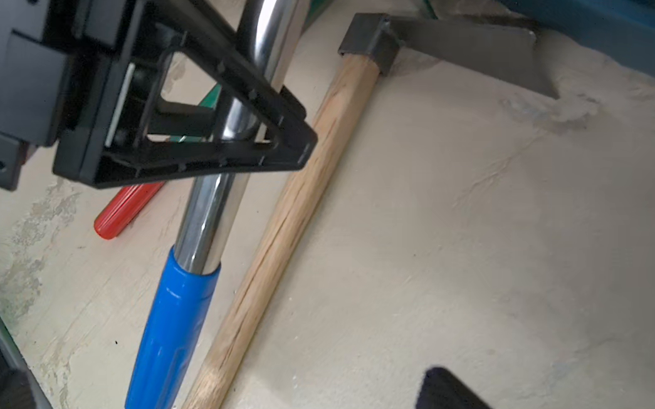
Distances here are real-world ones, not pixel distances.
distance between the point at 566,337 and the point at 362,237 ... 113 millimeters
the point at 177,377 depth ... 216 millimeters
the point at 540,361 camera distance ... 251 millimeters
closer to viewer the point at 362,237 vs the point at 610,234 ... the point at 610,234
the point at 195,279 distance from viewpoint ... 187 millimeters
